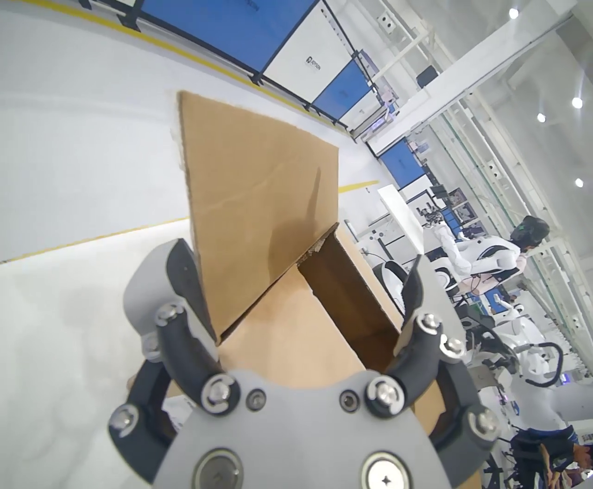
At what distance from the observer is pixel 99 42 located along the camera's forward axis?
121.3cm

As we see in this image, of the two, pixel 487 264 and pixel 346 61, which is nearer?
pixel 487 264

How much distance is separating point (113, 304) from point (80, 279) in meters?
0.042

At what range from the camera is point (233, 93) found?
7.292ft

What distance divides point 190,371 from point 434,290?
9.7 cm

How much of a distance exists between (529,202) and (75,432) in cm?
743.3

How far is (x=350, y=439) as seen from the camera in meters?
0.051

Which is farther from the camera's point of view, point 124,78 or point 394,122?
point 394,122

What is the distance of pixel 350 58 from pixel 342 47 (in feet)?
1.092

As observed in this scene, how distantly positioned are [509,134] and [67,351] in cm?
727.6

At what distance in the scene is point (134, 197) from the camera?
3.141ft

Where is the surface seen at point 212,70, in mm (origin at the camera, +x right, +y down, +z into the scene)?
(-894, -1712, 2097)

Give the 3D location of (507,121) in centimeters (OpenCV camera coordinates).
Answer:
(469.8, -283.5, 472.2)

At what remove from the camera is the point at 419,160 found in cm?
588.4

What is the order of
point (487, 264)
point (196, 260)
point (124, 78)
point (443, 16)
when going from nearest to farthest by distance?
point (196, 260), point (124, 78), point (487, 264), point (443, 16)

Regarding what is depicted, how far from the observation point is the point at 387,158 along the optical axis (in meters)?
6.166

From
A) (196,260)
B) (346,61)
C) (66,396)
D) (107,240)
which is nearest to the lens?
(196,260)

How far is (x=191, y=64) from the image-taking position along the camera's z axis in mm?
1877

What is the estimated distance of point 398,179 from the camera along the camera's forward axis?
242.81 inches

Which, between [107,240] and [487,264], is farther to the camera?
[487,264]

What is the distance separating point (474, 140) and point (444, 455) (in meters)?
7.048

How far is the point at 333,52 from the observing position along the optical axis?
9.709 feet

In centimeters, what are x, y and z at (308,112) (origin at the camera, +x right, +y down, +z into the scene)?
(9.6, -232.5, 386.1)
